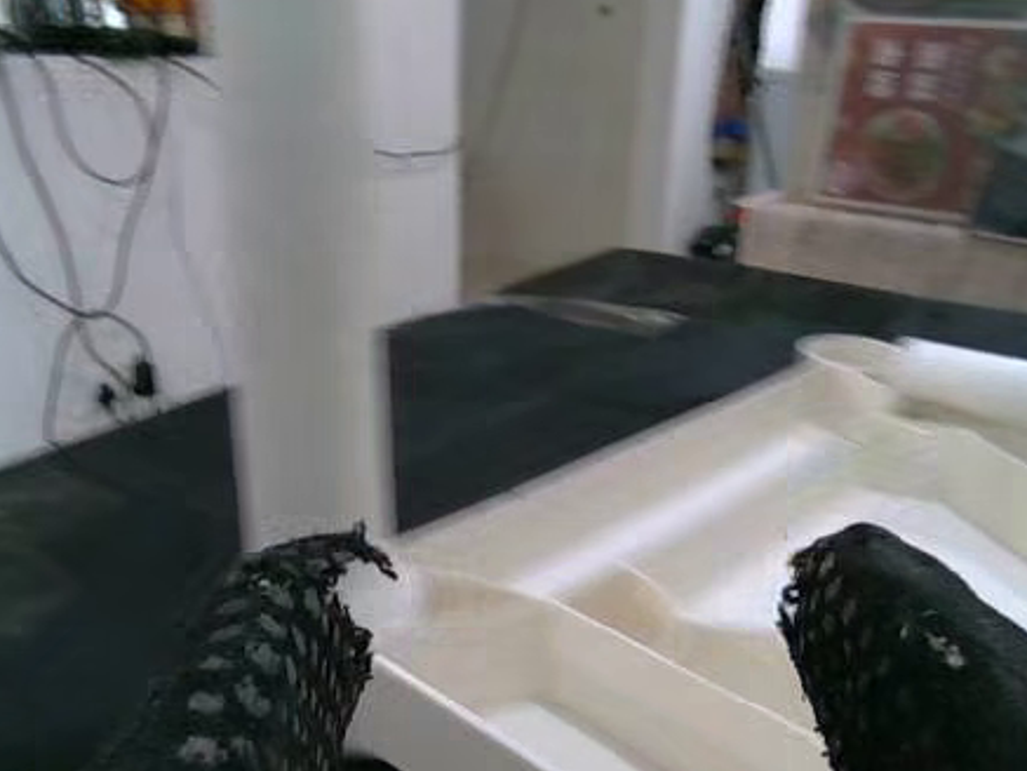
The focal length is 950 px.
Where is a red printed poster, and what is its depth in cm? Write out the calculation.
Pixel: (934, 90)
Edges: (837, 98), (1014, 124)
Apparent size = √((1014 - 837)² + (124 - 98)²) = 179 px
Real size ≈ 16.7 cm
Depth = focal length · real size / apparent size = 950 · 16.7 / 179 = 88.6 cm
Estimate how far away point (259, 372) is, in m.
0.20
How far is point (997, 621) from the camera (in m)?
0.08
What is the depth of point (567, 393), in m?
0.46
